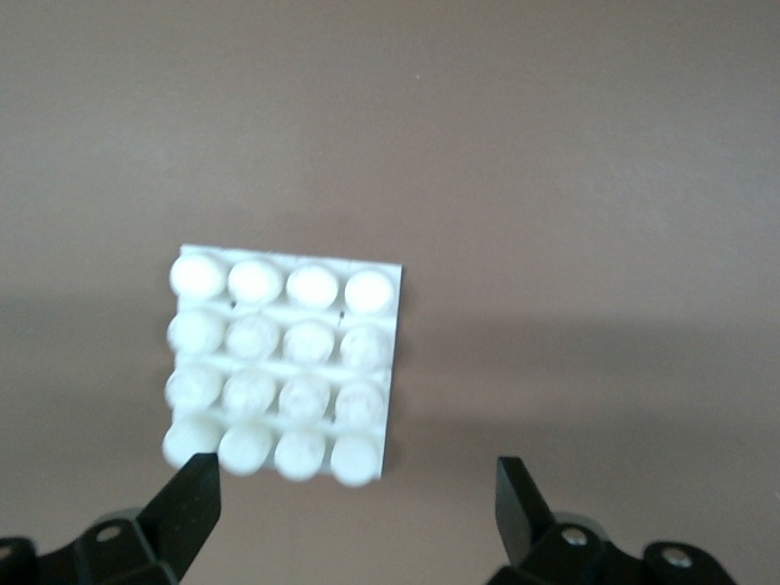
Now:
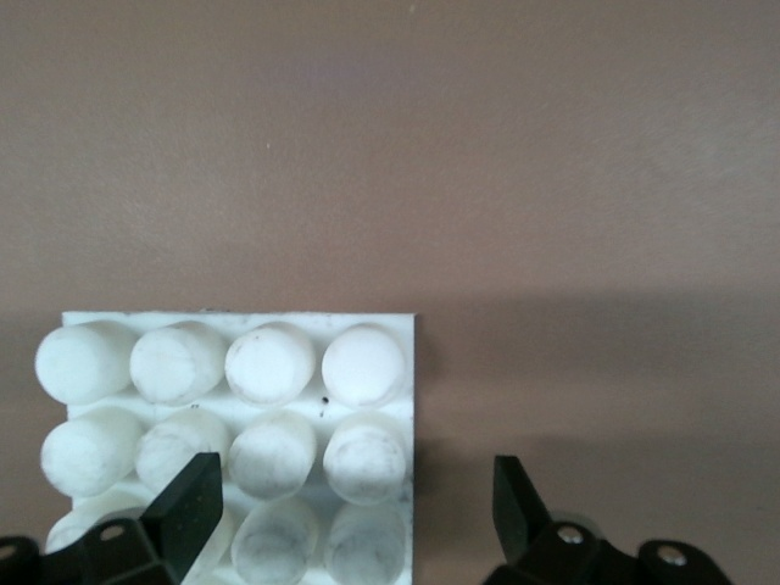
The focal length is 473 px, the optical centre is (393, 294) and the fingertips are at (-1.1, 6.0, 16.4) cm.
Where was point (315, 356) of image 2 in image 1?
[339, 285]
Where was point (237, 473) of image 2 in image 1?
[288, 350]
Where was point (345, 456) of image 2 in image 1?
[353, 344]
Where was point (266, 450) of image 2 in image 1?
[306, 337]
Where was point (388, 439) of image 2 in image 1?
[380, 337]
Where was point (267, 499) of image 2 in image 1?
[304, 368]
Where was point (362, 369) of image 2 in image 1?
[368, 292]
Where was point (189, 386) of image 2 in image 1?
[264, 295]
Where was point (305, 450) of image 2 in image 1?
[329, 340]
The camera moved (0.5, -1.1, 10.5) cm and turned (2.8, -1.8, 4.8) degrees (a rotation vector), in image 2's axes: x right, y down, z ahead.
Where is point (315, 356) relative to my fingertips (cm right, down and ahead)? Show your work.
Same point in image 1: (339, 285)
Lens distortion: small
Without the rotation = (339, 285) rotated by (-2.8, 1.8, -4.8) degrees = (354, 312)
Shift in y = 312 − 356 = -44 px
Pixels from centre = 312 − 294 = 18 px
Depth = (focal length × move down − pixels from centre × move ahead) ÷ shift = (473 × (-1.1) − 18 × 10.5) ÷ (-44) = (-520.3 − 189) ÷ (-44) = -709.3 ÷ (-44) = 16.1 cm
Right of the camera = (x − centre x) × depth ÷ focal length = (315 − 393) × 16.1 ÷ 473 = -2.7 cm
Down from the camera = (y − centre y) × depth ÷ focal length = (356 − 294) × 16.1 ÷ 473 = 2.1 cm
From the fingertips = (right, down, depth) − fingertips = (-2.7, 2.1, 16.1) − (-1.1, 6.0, 16.4) = (-1.6, -3.9, -0.3) cm
Between the fingers? no
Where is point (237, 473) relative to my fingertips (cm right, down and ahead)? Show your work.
Same point in image 1: (288, 350)
Lens distortion: small
Without the rotation = (288, 350) rotated by (-2.8, 1.8, -4.8) degrees = (309, 381)
Shift in y = 381 − 473 = -92 px
Pixels from centre = 381 − 294 = 87 px
Depth = (focal length × move down − pixels from centre × move ahead) ÷ shift = (473 × (-1.1) − 87 × 10.5) ÷ (-92) = (-520.3 − 913.5) ÷ (-92) = -1433.8 ÷ (-92) = 15.6 cm
Right of the camera = (x − centre x) × depth ÷ focal length = (237 − 393) × 15.6 ÷ 473 = -5.1 cm
Down from the camera = (y − centre y) × depth ÷ focal length = (473 − 294) × 15.6 ÷ 473 = 5.9 cm
From the fingertips = (right, down, depth) − fingertips = (-5.1, 5.9, 15.6) − (-1.1, 6.0, 16.4) = (-4.0, -0.1, -0.8) cm
Between the fingers? maybe
